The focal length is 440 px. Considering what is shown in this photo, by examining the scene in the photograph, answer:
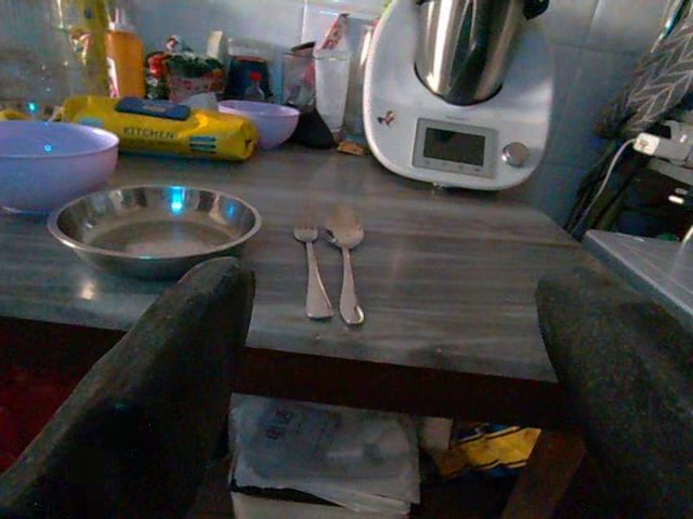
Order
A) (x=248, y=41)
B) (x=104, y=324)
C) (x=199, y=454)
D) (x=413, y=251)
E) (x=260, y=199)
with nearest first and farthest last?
(x=199, y=454) → (x=104, y=324) → (x=413, y=251) → (x=260, y=199) → (x=248, y=41)

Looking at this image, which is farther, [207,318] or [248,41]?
[248,41]

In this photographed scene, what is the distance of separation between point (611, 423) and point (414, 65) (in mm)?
716

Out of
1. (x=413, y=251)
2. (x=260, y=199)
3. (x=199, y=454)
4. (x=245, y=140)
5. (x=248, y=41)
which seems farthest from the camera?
(x=248, y=41)

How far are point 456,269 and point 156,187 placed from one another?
0.290 meters

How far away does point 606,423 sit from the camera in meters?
0.073

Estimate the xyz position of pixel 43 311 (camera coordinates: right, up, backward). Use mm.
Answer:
(-198, -38, -289)

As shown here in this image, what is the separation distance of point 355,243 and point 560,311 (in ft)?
1.066

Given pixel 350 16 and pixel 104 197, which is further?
pixel 350 16

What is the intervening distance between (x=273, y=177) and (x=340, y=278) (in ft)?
0.928

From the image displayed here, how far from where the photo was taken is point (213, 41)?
0.821m

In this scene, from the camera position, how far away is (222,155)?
59.9 centimetres

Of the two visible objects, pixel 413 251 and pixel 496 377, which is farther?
pixel 413 251

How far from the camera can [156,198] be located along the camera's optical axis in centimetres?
40.9

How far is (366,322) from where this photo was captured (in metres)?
0.311

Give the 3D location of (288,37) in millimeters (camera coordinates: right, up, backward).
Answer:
(-110, 426, -861)

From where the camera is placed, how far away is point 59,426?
5.6 centimetres

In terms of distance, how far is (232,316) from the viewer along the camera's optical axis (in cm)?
8.6

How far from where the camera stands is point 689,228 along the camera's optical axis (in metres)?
0.634

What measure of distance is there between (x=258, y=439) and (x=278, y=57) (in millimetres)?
706

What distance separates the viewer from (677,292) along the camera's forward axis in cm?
44.6

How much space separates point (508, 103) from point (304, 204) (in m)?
0.381

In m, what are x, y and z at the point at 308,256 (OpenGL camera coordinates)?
(-0.032, -0.002, -0.384)
